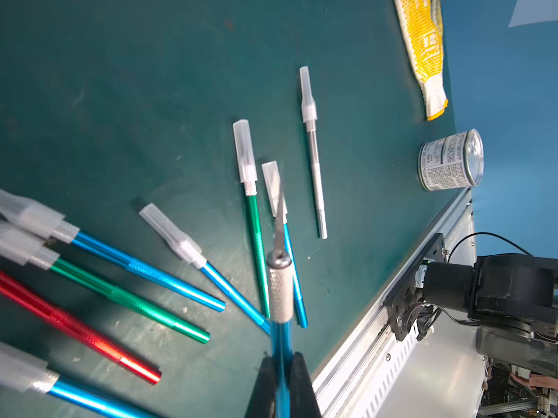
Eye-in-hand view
Based on this photo, what's the distance between point column 544, row 99 and the carving knife @ column 280, row 289?
Answer:
0.575 metres.
Based on this photo, what's the distance between point column 188, row 84 and the tin can @ column 451, row 161?
Answer:
0.345 metres.
Based on this photo, what's the distance between point column 245, row 195 and point column 542, row 16?
Answer:
0.520 metres.
Based on this photo, what's the distance between point column 212, row 380 and point column 249, row 166?
Answer:
0.145 metres.
closer one? point column 544, row 99 / the tin can @ column 451, row 161
Answer:
The tin can @ column 451, row 161.
Tell me the distance from the viewpoint to the carving knife @ column 280, row 289.
Answer:
0.068 metres.
